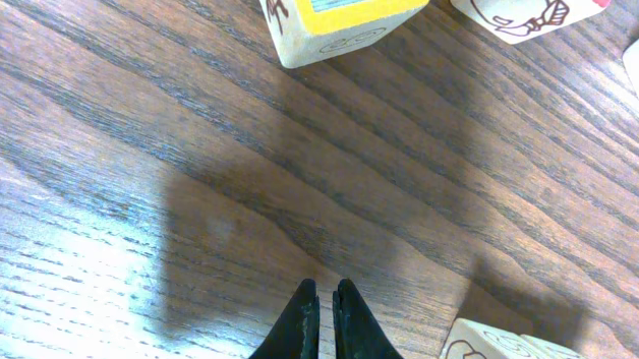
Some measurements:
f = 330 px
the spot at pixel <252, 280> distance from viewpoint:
3.8 inches
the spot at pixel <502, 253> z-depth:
4.7 inches
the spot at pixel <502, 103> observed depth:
4.4 inches
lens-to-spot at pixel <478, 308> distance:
4.7 inches
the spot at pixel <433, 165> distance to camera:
4.3 inches
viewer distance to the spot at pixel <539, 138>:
4.6 inches
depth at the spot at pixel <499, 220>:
4.6 inches
